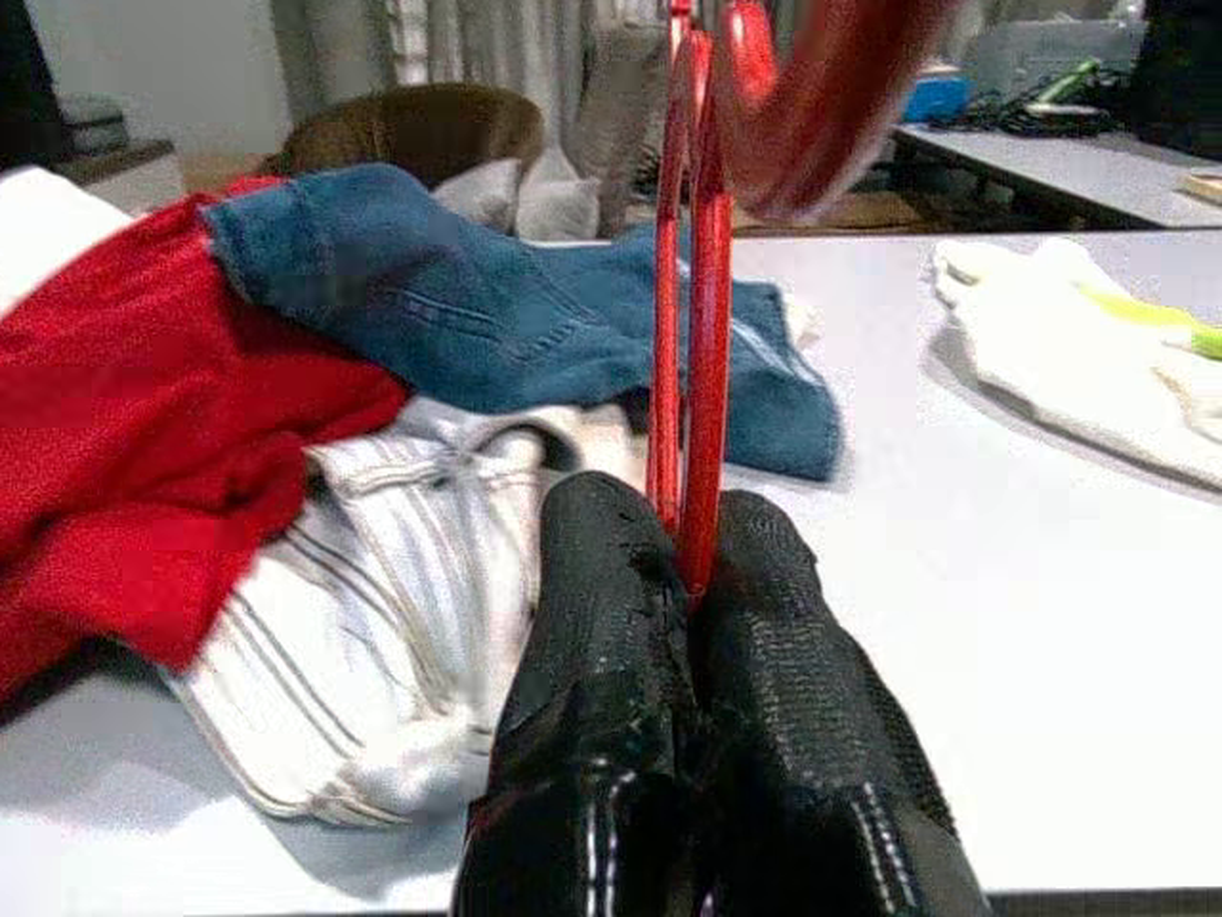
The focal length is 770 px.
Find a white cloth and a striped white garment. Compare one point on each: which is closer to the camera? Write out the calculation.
White cloth: pixel (1121, 383), depth ~ 44.6 cm
Striped white garment: pixel (350, 677), depth ~ 26.7 cm
Comparison: 26.7 < 44.6
Answer: striped white garment
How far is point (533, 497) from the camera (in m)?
0.294
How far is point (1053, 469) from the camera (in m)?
0.407
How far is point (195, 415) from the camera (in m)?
0.299
